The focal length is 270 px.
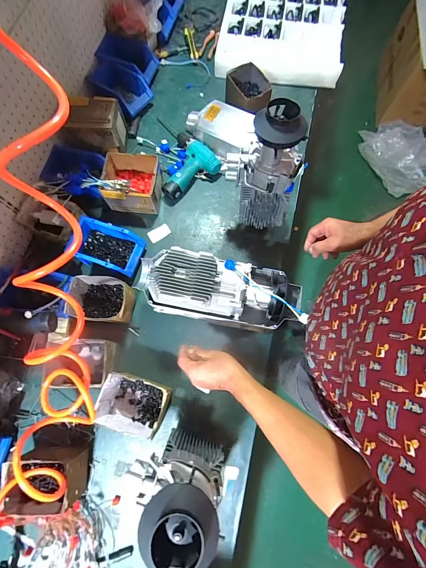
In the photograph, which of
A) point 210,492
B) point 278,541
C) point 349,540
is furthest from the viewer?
point 278,541

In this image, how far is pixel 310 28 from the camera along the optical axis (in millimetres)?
1010

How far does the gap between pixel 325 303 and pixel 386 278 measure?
0.488 ft

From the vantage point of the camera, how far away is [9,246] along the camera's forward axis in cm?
73.8

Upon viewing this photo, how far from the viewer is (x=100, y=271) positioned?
31.94 inches

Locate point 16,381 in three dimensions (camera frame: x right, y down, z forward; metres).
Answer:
(-0.505, 0.251, 0.700)

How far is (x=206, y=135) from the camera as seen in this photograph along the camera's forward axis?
85.5 cm

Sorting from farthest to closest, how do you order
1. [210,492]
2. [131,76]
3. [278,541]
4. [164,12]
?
1. [278,541]
2. [164,12]
3. [131,76]
4. [210,492]

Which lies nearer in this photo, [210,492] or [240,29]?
[210,492]

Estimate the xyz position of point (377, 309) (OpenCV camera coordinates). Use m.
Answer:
(0.162, 0.025, 0.269)

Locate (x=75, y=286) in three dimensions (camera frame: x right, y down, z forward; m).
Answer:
(-0.353, 0.007, 0.702)

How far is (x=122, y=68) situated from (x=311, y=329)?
1.037 meters

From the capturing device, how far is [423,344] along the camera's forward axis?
8.03 inches

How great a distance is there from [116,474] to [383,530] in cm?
61.3

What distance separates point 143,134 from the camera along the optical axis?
922 mm

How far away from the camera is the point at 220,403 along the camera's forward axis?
70.5 cm

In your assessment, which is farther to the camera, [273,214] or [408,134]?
[408,134]

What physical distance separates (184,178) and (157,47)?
0.580m

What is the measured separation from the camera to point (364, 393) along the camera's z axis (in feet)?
0.848

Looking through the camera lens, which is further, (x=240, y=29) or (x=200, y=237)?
(x=240, y=29)

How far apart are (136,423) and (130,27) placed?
47.10 inches

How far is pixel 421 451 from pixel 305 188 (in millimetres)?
1735

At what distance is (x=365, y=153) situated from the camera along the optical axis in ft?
5.607
